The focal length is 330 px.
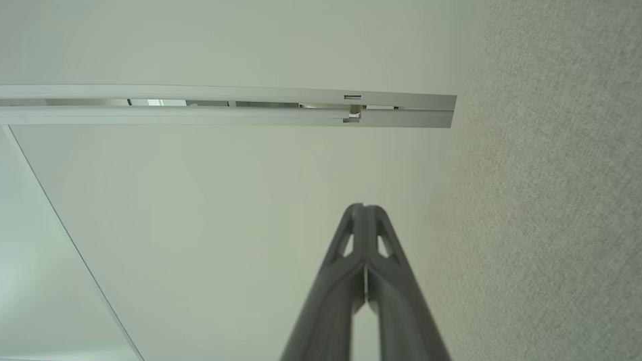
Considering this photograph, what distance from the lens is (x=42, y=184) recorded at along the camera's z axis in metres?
0.78

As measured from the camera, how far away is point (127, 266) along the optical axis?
2.968ft

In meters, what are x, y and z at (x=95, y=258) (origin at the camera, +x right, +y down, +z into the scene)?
(-0.573, 0.199, 0.893)

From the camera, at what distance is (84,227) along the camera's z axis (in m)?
0.84

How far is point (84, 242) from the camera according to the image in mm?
866

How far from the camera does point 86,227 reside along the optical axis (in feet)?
2.77

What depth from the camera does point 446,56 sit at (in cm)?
62.5

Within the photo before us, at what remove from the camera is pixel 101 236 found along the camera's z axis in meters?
0.86

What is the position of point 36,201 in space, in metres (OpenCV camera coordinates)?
(-0.653, 0.048, 0.812)

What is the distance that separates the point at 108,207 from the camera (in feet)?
2.67

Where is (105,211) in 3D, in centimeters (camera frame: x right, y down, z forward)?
(-49.9, 7.3, 81.8)

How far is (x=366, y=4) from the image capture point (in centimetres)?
59.5
